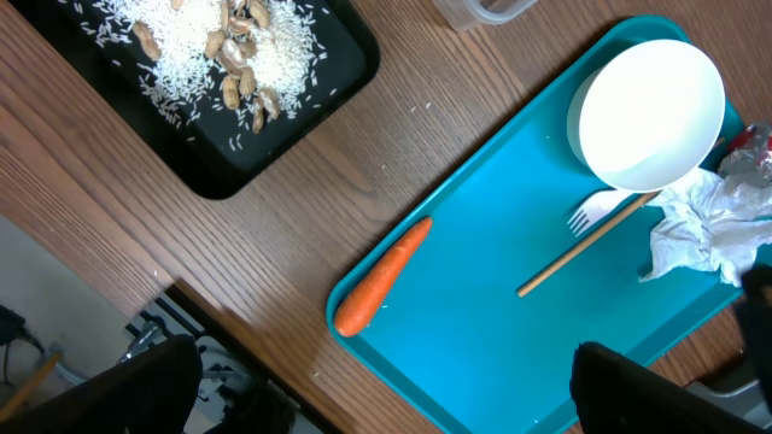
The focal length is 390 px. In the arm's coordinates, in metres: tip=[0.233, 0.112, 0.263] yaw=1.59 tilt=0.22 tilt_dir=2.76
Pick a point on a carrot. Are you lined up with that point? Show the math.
Carrot: at (360, 306)
Going straight down, the gripper lands at: (361, 180)
Gap right in the picture ≈ -0.002 m
Gap up in the picture ≈ -0.113 m
Picture right, in the arm's axes = (cos(yaw), sin(yaw)) = (cos(1.59), sin(1.59)) = (-0.019, 1.000)
Picture up, in the arm's axes = (-sin(yaw), cos(yaw)) = (-1.000, -0.019)
Move = gap right × picture right + gap up × picture up = -0.002 × (-0.019, 1.000) + (-0.113) × (-1.000, -0.019) = (0.113, 0.000) m
Goal = tip + move = (0.233, 0.112) + (0.113, 0.000) = (0.346, 0.112) m
Length of the move = √(0.113² + 0.000²) = 0.113 m
Lined up (within 0.02 m)? 0.113 ≥ 0.02, so no
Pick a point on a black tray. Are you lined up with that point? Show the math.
Black tray: at (212, 168)
Going straight down, the gripper lands at: (361, 180)
Gap right in the picture ≈ -0.130 m
Gap up in the picture ≈ 0.010 m
Picture right, in the arm's axes = (cos(yaw), sin(yaw)) = (cos(1.59), sin(1.59)) = (-0.019, 1.000)
Picture up, in the arm's axes = (-sin(yaw), cos(yaw)) = (-1.000, -0.019)
Move = gap right × picture right + gap up × picture up = -0.130 × (-0.019, 1.000) + 0.010 × (-1.000, -0.019) = (-0.008, -0.130) m
Goal = tip + move = (0.233, 0.112) + (-0.008, -0.130) = (0.225, -0.018) m
Length of the move = √((-0.008)² + (-0.130)²) = 0.130 m
Lined up (within 0.02 m)? 0.130 ≥ 0.02, so no
